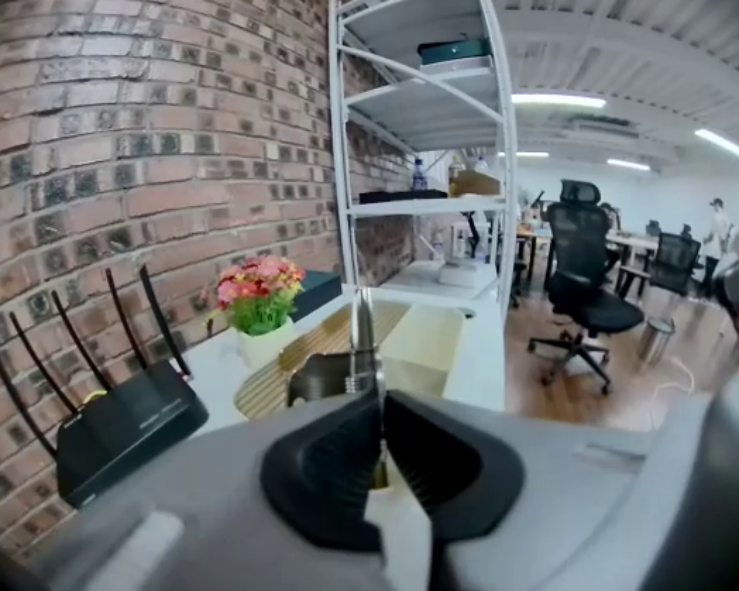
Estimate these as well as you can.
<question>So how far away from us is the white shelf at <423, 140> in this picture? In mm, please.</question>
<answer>About 1080 mm.</answer>
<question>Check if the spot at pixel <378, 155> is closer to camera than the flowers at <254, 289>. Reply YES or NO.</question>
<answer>NO</answer>
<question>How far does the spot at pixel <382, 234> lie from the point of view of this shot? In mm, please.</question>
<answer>It's about 1139 mm away.</answer>
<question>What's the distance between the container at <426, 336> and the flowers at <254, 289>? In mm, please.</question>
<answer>Roughly 230 mm.</answer>
